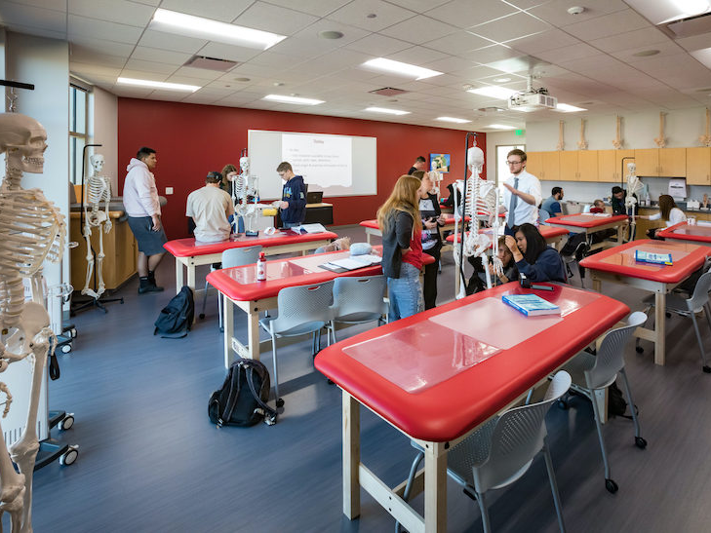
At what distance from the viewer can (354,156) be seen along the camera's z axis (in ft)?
35.8

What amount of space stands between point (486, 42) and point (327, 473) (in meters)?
4.25

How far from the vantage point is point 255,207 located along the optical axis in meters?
5.02

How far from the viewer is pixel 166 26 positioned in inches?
164

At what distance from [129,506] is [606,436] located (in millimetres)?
2419

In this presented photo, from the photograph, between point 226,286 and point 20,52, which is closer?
point 226,286

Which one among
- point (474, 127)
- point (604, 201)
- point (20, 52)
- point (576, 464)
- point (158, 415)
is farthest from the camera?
point (474, 127)

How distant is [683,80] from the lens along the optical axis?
6.05m

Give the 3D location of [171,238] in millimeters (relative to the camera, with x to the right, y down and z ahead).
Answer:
(-3549, -545, 8654)

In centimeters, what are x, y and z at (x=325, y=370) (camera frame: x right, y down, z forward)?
(-12, 40, 172)

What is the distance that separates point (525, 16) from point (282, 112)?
21.9 feet

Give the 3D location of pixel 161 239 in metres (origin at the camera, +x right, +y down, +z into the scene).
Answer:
(-2.36, -0.33, 5.46)

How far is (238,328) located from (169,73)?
12.7 ft

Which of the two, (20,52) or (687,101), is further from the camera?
(687,101)

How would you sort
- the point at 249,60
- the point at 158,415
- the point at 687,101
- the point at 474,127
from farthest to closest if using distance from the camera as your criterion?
the point at 474,127
the point at 687,101
the point at 249,60
the point at 158,415

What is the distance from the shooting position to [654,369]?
3.29 metres

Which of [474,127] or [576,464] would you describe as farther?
[474,127]

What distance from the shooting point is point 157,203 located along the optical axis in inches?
206

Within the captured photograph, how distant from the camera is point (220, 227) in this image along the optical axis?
14.6 ft

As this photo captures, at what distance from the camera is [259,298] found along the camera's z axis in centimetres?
279

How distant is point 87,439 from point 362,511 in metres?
1.58

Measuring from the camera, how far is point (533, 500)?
6.39 feet

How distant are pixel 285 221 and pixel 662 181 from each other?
8025 mm
